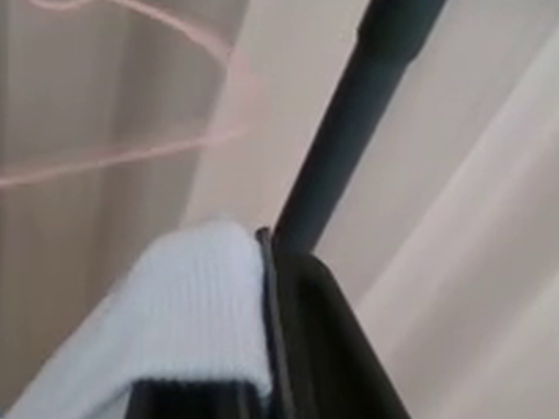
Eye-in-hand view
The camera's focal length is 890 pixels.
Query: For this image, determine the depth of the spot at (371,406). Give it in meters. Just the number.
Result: 0.10
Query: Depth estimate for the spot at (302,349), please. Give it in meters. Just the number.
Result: 0.11
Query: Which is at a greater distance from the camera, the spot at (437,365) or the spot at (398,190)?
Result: spot at (437,365)
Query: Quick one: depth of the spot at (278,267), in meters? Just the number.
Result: 0.12
